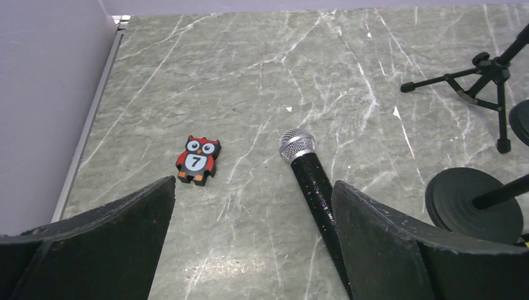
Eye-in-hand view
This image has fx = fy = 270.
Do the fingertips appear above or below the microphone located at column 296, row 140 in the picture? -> Below.
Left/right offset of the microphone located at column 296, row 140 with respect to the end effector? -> Right 4.9 cm.
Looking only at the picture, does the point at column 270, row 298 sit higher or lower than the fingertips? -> Lower.
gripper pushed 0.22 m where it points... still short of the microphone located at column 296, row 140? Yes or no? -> No.
